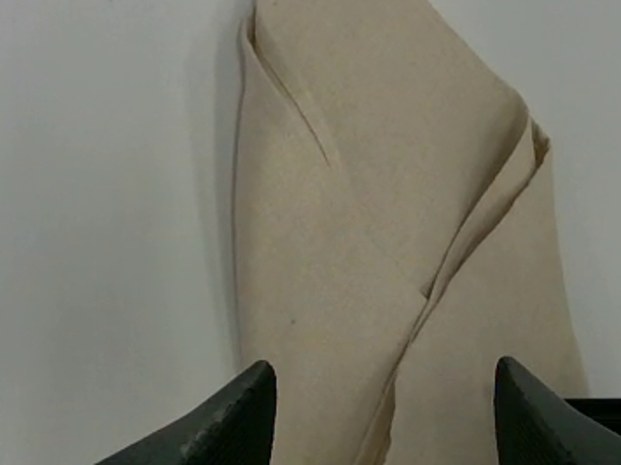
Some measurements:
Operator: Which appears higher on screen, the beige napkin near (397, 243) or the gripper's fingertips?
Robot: the beige napkin near (397, 243)
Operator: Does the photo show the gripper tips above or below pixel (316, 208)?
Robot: below
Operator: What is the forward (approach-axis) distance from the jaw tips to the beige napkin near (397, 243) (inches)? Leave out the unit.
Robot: 7.5
